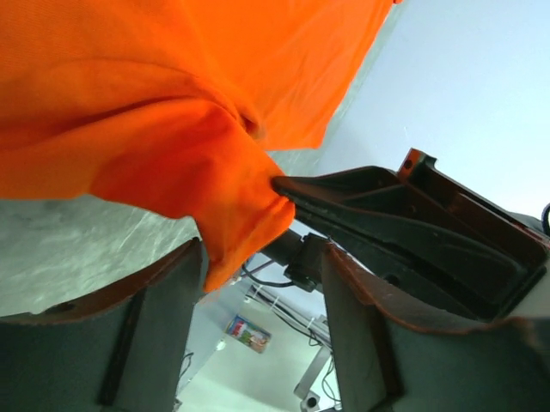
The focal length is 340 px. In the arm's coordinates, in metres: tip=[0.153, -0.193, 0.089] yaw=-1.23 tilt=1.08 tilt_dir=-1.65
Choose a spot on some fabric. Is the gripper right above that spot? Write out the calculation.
Fabric: pixel (149, 105)
Going straight down, the gripper lands at: (240, 236)
Gap right in the picture: about 0.025 m, ignoring height (the point only appears left of the landing spot because of the viewpoint)
Gap up in the picture: about 0.025 m
Picture right, in the arm's axes = (cos(yaw), sin(yaw)) = (cos(-1.23), sin(-1.23)) = (0.334, -0.942)
Picture up, in the arm's axes = (-sin(yaw), cos(yaw)) = (0.942, 0.334)
Move = gap right * picture right + gap up * picture up = 0.025 * (0.334, -0.942) + 0.025 * (0.942, 0.334) = (0.032, -0.015) m
Goal = tip + move = (0.153, -0.193) + (0.032, -0.015) = (0.185, -0.208) m
Length of the move = sqrt(0.032^2 + (-0.015)^2) = 0.035 m
Lined up (within 0.02 m)? 0.035 >= 0.02, so no
